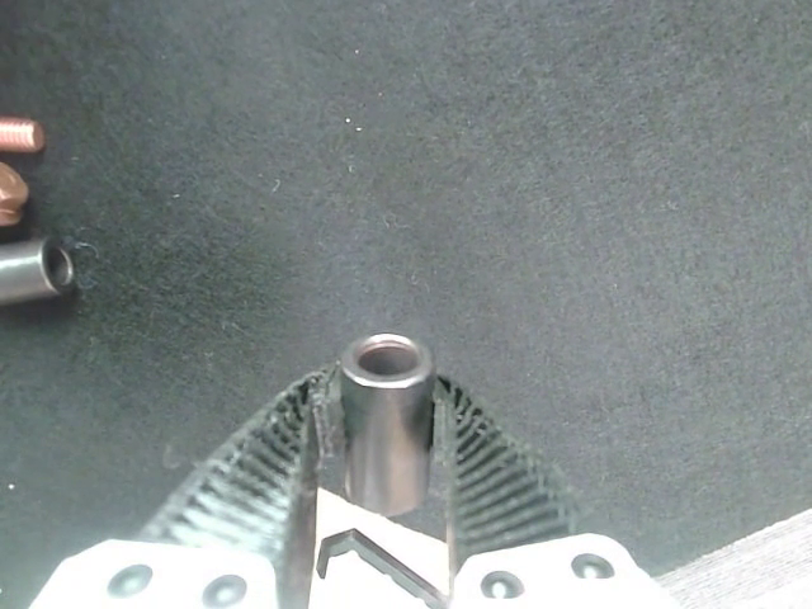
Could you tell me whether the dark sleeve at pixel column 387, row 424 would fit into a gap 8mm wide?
no
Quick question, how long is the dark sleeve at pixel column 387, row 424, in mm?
roughly 42mm
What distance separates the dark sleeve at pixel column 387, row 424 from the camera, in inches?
roughly 4.7in
